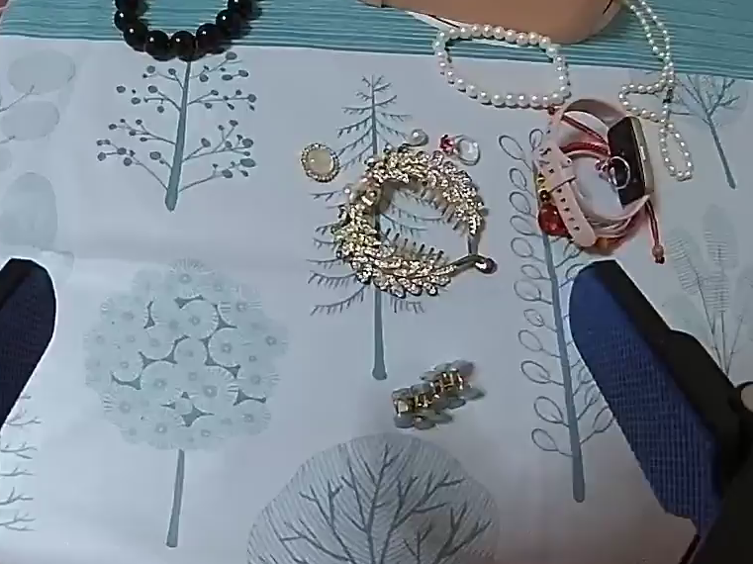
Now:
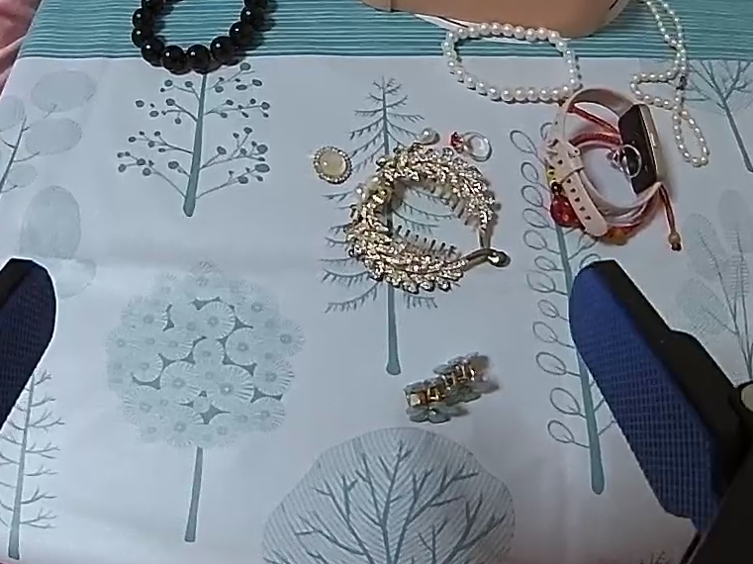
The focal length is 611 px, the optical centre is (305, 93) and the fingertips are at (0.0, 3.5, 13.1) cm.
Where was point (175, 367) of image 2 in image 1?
[156, 367]
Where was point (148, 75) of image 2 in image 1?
[131, 60]
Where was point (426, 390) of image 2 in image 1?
[414, 397]
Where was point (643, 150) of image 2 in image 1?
[633, 162]
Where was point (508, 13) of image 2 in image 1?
[499, 15]
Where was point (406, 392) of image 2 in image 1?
[393, 398]
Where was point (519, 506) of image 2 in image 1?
[503, 513]
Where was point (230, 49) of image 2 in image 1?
[216, 37]
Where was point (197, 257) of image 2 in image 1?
[180, 253]
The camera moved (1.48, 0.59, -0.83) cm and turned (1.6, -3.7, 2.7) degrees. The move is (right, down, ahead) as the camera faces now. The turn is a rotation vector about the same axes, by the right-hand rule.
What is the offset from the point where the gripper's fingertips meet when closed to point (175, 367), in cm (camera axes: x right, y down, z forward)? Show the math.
Same point in image 1: (156, 367)
Lens distortion: noticeable, but triangulation still works here
With the camera's turn undone = (156, 367) rotated by (-1.6, 3.7, -2.7) degrees = (209, 390)
Disparity in x = 209 - 175 = 34 px
Pixels from centre = 209 - 305 = -96 px
Depth = (focal length * move right - pixels from centre * move ahead) / disparity = (611 * 1.48 - (-96) * (-0.83)) / 34 = (904.28 - 79.68) / 34 = 824.6 / 34 = 24.3 cm
Right of the camera ~ -5.7 cm
Down from the camera ~ 11.9 cm
From the fingertips = (right, down, depth) - fingertips = (-5.7, 11.9, 24.3) - (0.0, 3.5, 13.1) = (-5.7, 8.4, 11.2) cm
Is that point where the fingertips would close? no
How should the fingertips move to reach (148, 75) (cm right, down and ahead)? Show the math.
Same point in image 1: (131, 60)
Lens distortion: too large to triangulate
Depth ~ 36.0 cm
Right of the camera ~ -9.5 cm
Down from the camera ~ -1.1 cm
From the fingertips = (right, down, depth) - fingertips = (-9.5, -1.1, 36.0) - (0.0, 3.5, 13.1) = (-9.5, -4.6, 22.9) cm
Is that point where the fingertips would close? no
